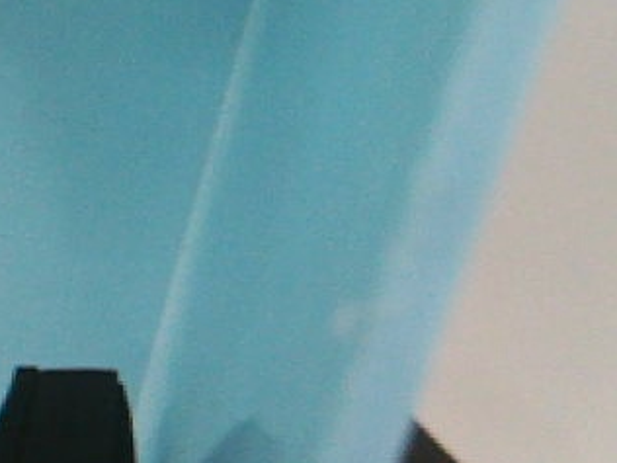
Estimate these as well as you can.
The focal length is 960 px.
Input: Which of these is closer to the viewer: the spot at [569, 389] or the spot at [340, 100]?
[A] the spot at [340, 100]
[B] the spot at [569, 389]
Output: [A] the spot at [340, 100]
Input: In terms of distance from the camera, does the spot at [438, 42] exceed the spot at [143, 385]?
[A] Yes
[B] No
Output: [B] No
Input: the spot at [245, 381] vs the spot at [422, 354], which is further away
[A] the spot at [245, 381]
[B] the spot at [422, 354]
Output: [B] the spot at [422, 354]
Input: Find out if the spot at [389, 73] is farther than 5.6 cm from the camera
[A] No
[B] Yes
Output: [B] Yes
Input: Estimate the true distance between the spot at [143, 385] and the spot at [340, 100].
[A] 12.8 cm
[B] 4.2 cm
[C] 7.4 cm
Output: [C] 7.4 cm
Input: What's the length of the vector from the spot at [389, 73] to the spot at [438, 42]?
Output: 0.8 cm
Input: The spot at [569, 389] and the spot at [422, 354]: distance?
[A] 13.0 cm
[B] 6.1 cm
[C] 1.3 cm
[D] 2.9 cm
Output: [D] 2.9 cm
